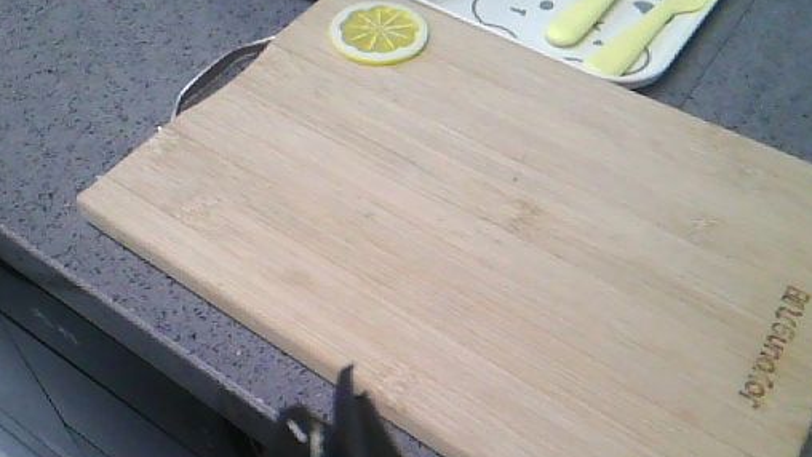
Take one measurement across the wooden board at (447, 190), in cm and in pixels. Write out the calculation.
True span ≈ 32.1 cm
Edge pixels: (251, 62), (809, 426)
Span in the image = √((809 - 251)² + (426 - 62)²) = 666 px
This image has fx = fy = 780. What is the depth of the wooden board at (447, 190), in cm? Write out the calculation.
Distance = focal length · true span / span in the image = 780 · 32.1 / 666 = 37.6 cm
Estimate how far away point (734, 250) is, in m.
0.37
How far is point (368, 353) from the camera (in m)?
0.34
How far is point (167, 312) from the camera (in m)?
0.37
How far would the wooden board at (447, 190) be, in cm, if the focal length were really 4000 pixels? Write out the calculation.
Distance = focal length · true span / span in the image = 4000 · 32.1 / 666 = 192.8 cm
